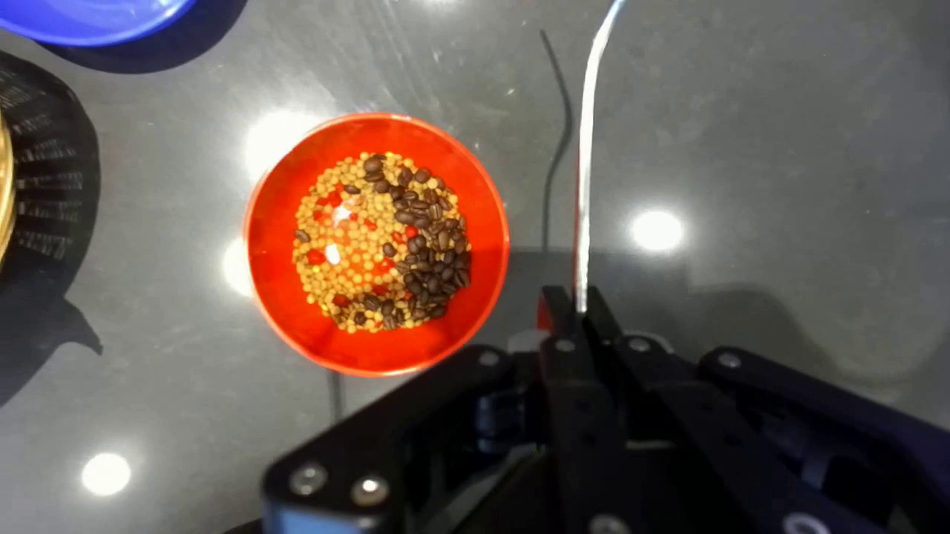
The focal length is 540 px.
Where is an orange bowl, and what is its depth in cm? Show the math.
Location: (394, 351)
Edge pixels: (283, 337), (472, 155)
Span in pixels = √((472 − 283)² + (337 − 155)²) = 262 px
Actual span ≈ 14.0 cm
Depth = focal length × actual span / span in pixels = 540 × 14.0 / 262 = 28.9 cm
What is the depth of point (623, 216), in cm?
35.4
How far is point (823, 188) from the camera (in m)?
0.37
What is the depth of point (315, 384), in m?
0.34
